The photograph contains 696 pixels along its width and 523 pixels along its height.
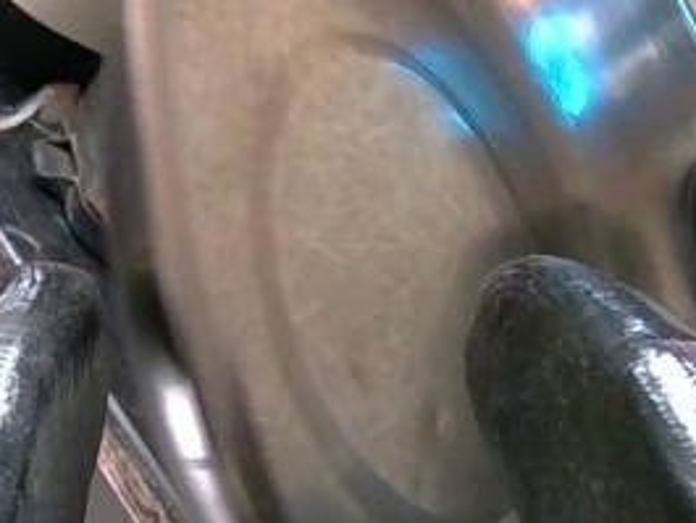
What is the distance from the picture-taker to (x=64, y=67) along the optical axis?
43.9cm

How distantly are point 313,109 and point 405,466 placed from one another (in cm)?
6.1

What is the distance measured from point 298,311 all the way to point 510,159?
7.7 centimetres

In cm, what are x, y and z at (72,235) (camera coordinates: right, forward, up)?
(-9.6, 35.6, 0.9)

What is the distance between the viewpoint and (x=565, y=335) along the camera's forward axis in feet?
0.29

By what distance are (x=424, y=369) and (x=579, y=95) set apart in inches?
3.18

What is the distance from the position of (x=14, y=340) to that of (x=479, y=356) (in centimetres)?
4.8

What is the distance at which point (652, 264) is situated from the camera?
248 mm

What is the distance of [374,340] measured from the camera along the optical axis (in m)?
0.17

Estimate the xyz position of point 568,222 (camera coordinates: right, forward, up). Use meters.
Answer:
(0.047, 0.232, 0.009)

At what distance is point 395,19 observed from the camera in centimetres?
19.0

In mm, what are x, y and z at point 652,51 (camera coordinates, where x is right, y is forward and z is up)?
(65, 233, 45)

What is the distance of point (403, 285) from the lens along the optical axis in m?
0.19

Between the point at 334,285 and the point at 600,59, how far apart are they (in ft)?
0.31

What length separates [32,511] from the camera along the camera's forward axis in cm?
6.4

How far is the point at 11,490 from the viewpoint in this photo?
62 millimetres

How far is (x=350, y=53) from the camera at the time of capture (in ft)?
0.63

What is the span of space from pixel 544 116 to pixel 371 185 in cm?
5.6
